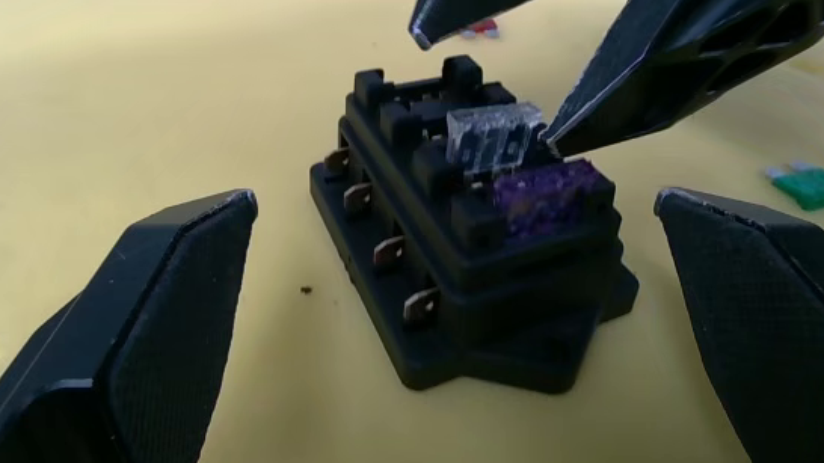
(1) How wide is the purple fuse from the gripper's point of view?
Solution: 1.2 cm
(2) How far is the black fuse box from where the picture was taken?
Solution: 10.4 cm
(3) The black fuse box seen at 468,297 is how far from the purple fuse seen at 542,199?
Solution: 2.2 cm
